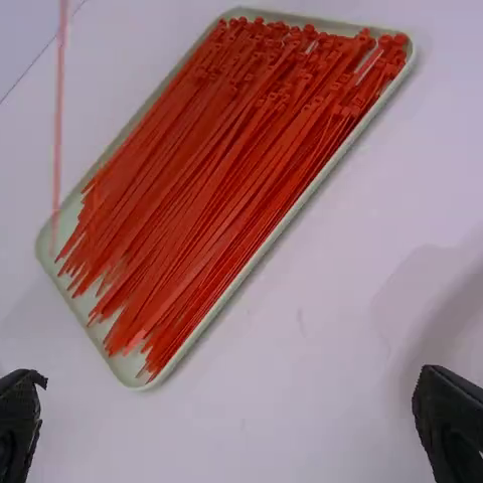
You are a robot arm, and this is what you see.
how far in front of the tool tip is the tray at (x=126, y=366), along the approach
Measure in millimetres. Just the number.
181
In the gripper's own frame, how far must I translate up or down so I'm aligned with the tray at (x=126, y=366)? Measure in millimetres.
162 down
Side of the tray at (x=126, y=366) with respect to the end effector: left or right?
left
